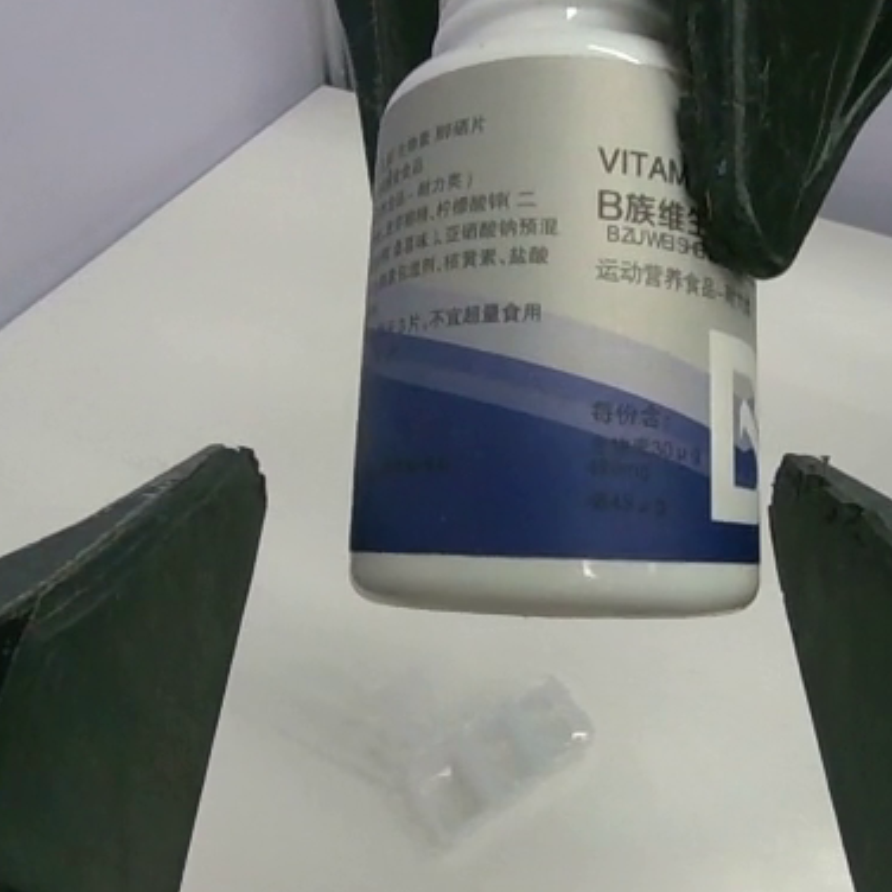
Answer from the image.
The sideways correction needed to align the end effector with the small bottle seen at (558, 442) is 0.5 cm to the right.
